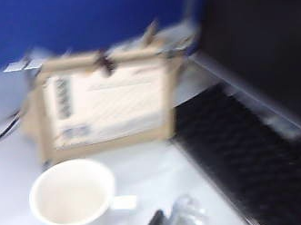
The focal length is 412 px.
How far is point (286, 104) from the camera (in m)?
0.55
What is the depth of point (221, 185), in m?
0.59
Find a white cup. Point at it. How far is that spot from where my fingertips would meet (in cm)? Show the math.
Where the fingertips would meet: at (168, 215), depth ≈ 9.6 cm
White cup: at (74, 208), depth ≈ 47.4 cm
Forward = object depth - fingertip depth = 47.4 - 9.6 = 37.8 cm
Right of the fingertips ≈ -14.2 cm
Down from the fingertips ≈ 13.9 cm
Distance = √(forward² + right² + down²) = √(37.8² + (-14.2)² + 13.9²) = 42.7 cm
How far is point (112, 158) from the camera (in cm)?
63.1
